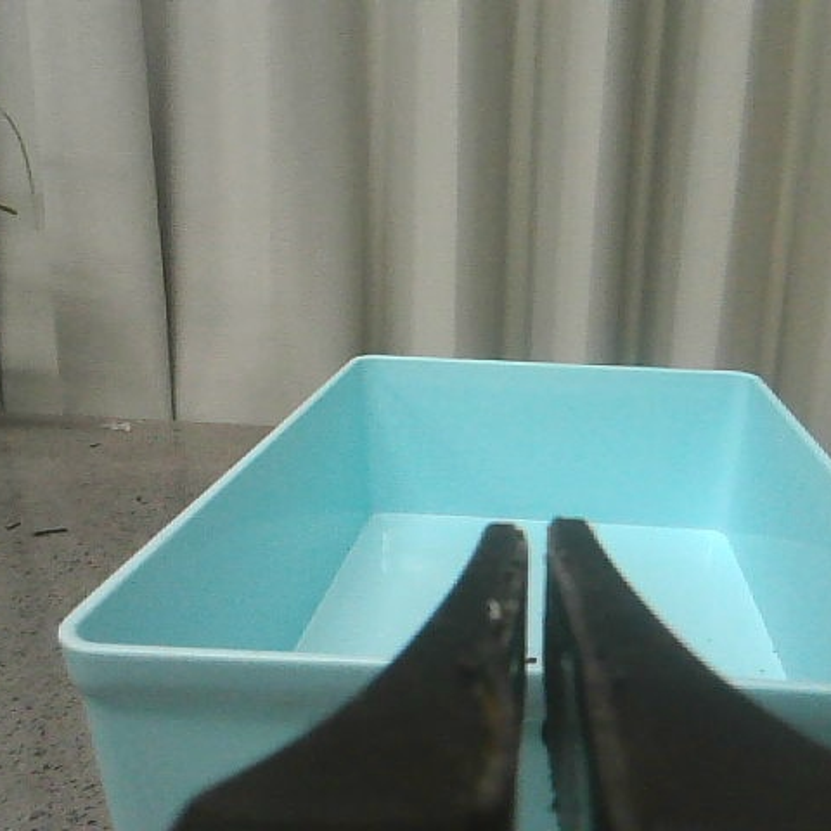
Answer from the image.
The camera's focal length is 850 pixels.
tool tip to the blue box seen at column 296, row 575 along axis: 23.6 centimeters
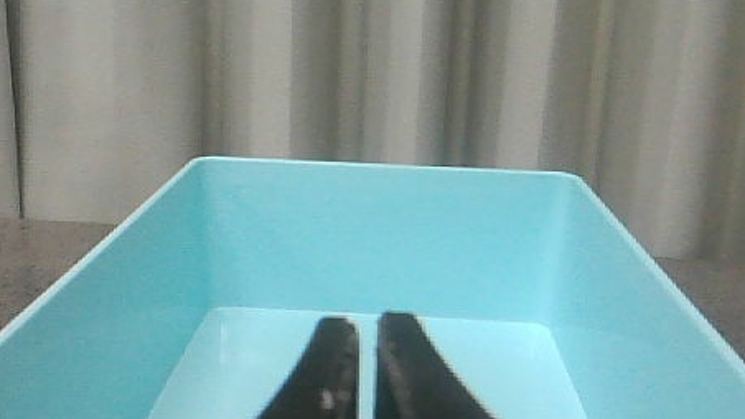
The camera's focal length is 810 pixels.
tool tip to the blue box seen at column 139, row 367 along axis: 23.6 centimeters
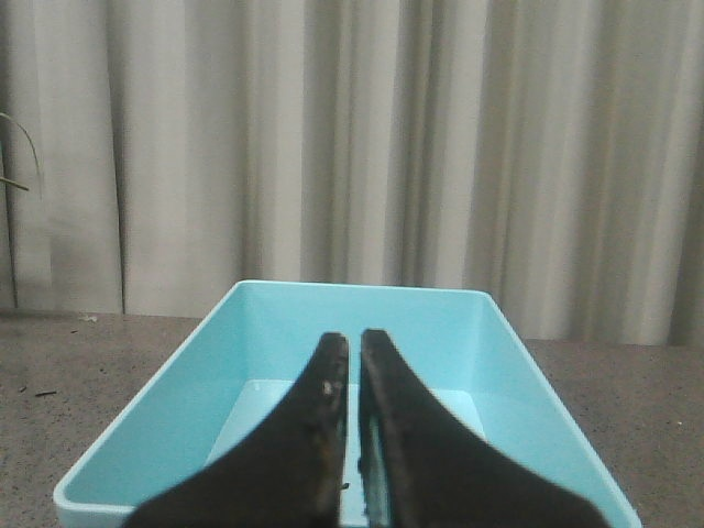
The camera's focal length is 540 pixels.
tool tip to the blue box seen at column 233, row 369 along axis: 31.5 centimeters
